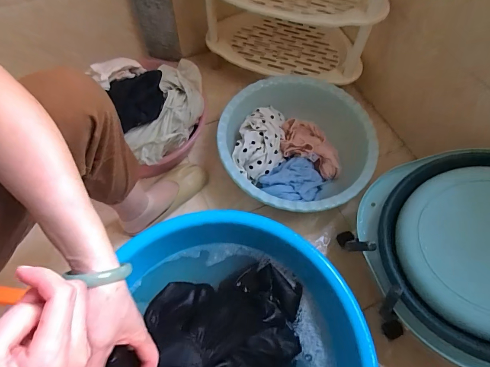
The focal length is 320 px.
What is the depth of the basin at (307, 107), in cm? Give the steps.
Opposite edges: (216, 144), (378, 144)
True size ~ 41.2 cm
Size in the image = 378 - 216 = 162 px
Distance from the camera = focal length * true size / size in the image = 320 * 41.2 / 162 = 81.4 cm
